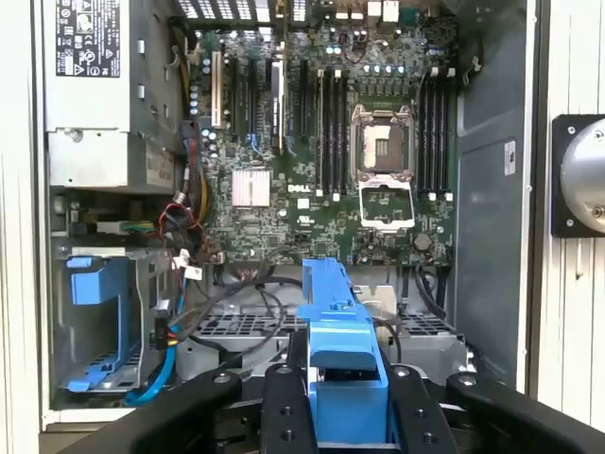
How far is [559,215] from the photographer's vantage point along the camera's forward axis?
0.494 metres

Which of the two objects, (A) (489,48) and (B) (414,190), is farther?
(B) (414,190)

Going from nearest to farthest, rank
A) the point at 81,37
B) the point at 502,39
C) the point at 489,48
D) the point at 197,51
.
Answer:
the point at 81,37 < the point at 502,39 < the point at 489,48 < the point at 197,51

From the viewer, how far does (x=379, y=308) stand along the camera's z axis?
0.381 metres

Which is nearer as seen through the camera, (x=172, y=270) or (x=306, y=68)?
(x=172, y=270)

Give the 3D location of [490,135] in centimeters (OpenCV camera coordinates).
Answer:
(19.4, -10.0, 38.4)

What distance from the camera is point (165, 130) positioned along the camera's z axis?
15.29 inches

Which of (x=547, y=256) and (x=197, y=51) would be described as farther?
(x=547, y=256)

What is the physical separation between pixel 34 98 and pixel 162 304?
0.686 ft

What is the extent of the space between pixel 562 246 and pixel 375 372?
1.694 ft

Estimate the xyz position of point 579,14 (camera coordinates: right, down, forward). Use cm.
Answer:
(36.0, -28.3, 48.3)

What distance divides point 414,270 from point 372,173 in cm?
13.7

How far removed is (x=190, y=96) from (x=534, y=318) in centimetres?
42.6

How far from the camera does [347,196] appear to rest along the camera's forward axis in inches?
18.04

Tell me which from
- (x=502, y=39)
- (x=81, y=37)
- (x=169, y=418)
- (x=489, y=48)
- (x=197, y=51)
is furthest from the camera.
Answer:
(x=197, y=51)

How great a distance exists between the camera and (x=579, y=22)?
0.484 metres

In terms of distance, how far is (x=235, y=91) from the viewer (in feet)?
1.455

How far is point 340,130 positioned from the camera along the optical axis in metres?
0.452

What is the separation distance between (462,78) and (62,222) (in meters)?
0.454

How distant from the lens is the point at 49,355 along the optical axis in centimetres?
31.1

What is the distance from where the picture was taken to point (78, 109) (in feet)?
0.983

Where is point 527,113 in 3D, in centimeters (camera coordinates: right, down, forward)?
(19.2, -10.2, 31.6)

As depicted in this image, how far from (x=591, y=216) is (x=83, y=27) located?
1.925ft
